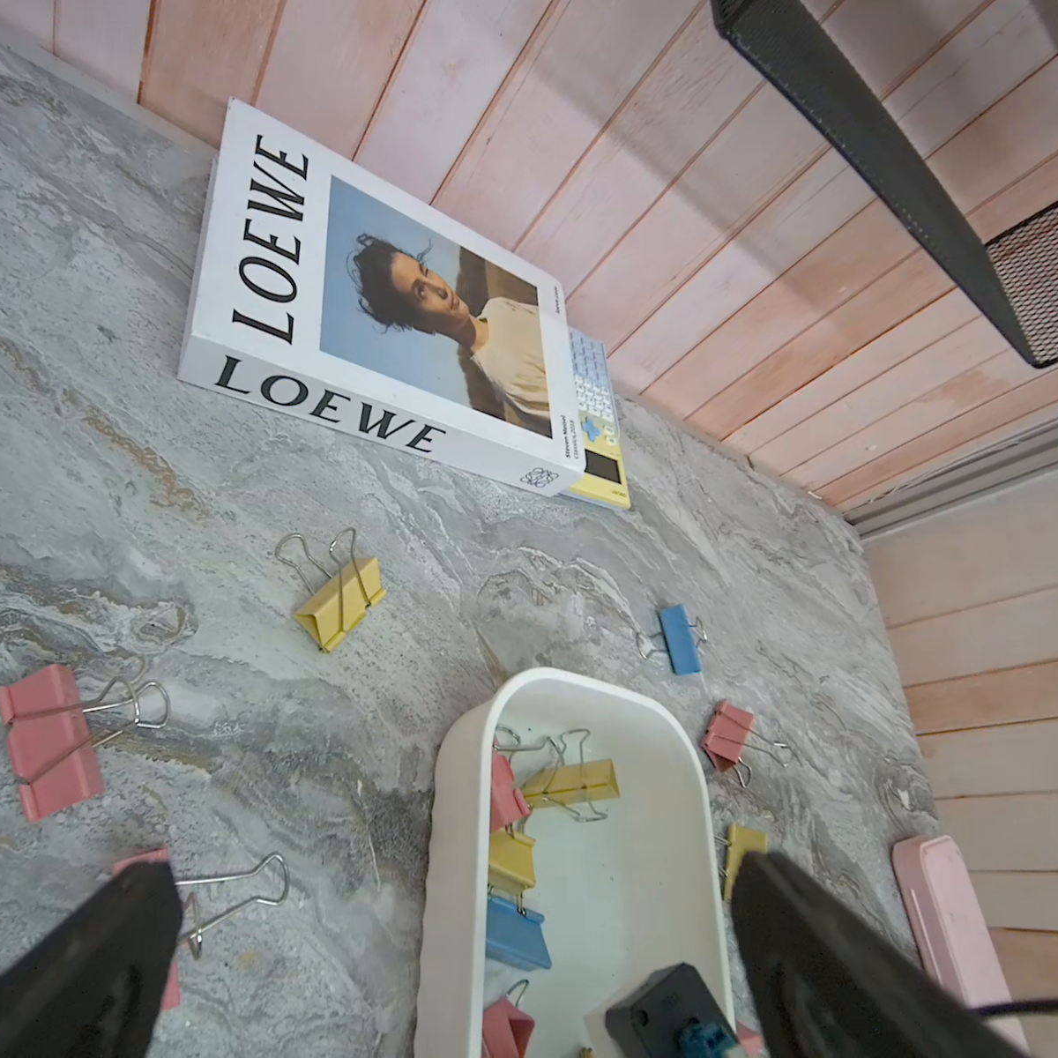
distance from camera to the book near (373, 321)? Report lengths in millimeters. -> It's 359 mm away.
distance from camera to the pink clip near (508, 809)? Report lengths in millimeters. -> It's 314 mm away.
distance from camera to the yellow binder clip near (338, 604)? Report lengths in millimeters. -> It's 311 mm away.
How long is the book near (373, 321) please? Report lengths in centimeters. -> It's 26.2 cm long.
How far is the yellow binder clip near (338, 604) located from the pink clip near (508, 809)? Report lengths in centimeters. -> Close to 13.6 cm.
